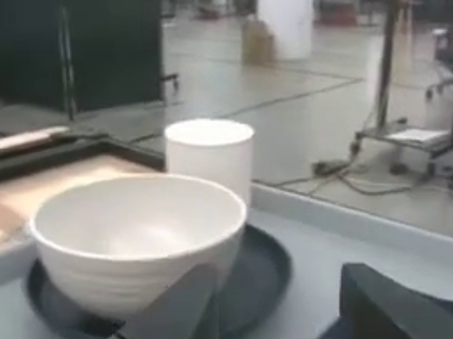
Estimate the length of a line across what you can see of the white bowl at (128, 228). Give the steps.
Actual span ≈ 14.4 cm
Opposite edges: (47, 273), (240, 198)
Apparent span = sqrt((240 - 47)^2 + (273 - 198)^2) = 207 px
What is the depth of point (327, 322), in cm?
41.3
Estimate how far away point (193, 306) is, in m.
0.084
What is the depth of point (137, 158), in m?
0.759
